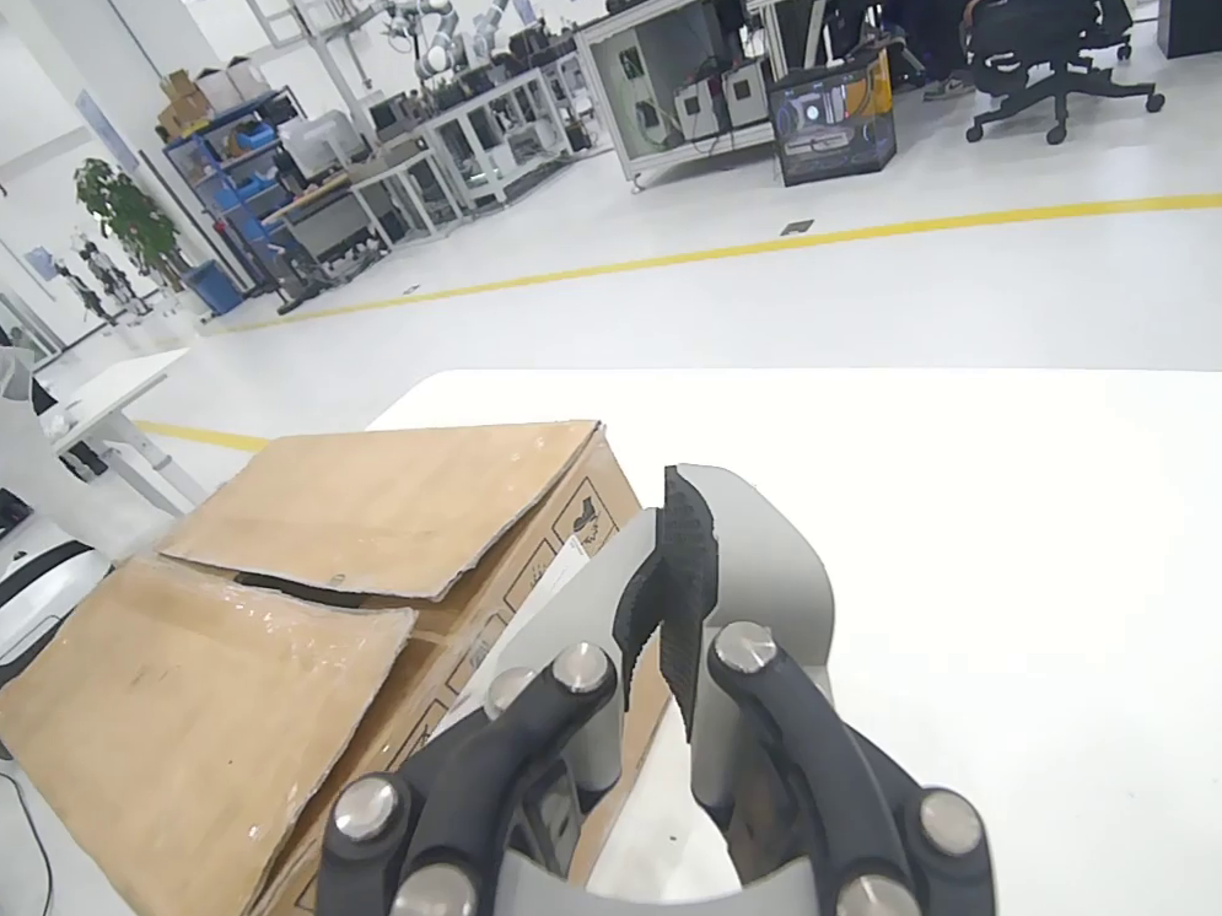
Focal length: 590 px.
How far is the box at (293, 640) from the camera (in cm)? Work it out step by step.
Actual span ≈ 23.6 cm
Edges: (125, 898), (430, 431)
Span in the image = √((430 - 125)² + (898 - 431)²) = 558 px
Distance = focal length × actual span / span in the image = 590 × 23.6 / 558 = 25.0 cm
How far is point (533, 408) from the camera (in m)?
0.682
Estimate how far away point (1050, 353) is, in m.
1.347
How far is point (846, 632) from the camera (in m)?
0.340
